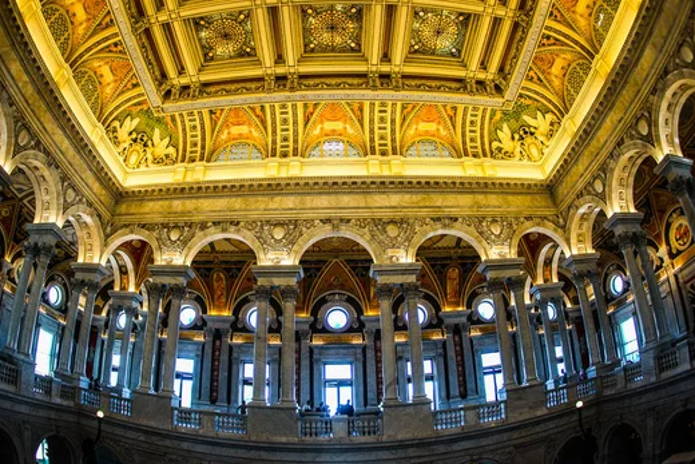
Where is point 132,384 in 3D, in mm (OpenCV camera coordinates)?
(-7579, 5381, 23397)

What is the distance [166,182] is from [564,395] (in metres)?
14.7

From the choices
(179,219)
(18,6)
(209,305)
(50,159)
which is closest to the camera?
(18,6)

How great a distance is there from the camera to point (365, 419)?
20204 millimetres

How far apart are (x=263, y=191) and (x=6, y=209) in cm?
902

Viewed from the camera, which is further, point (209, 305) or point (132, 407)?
point (209, 305)

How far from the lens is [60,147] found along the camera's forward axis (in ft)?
63.4

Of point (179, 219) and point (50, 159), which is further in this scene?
point (179, 219)

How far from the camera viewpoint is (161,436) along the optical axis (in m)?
19.2

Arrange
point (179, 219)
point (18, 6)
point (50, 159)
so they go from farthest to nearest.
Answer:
point (179, 219), point (50, 159), point (18, 6)

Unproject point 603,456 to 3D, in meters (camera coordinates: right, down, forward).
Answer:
(6.90, 6.06, 18.15)

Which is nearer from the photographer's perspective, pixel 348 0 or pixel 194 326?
pixel 348 0

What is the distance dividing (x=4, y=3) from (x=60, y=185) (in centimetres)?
582

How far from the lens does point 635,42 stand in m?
17.0

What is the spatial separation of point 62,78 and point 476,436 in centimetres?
1595

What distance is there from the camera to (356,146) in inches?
963

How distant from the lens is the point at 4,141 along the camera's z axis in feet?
55.2

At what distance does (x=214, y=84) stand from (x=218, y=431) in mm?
11428

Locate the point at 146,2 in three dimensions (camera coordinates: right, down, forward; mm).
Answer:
(-5796, -6624, 18971)

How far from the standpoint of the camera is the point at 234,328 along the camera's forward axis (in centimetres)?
2888

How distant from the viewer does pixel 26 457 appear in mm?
16639

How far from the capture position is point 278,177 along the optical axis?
22.7 m

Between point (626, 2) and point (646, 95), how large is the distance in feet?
8.27
